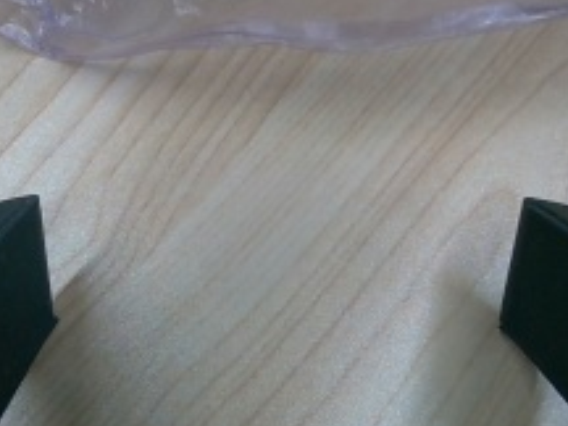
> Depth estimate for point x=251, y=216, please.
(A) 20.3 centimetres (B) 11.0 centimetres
B
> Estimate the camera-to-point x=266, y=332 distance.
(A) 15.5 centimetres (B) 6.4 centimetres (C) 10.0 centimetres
C
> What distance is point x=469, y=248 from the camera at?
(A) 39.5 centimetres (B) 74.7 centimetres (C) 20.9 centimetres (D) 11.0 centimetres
D
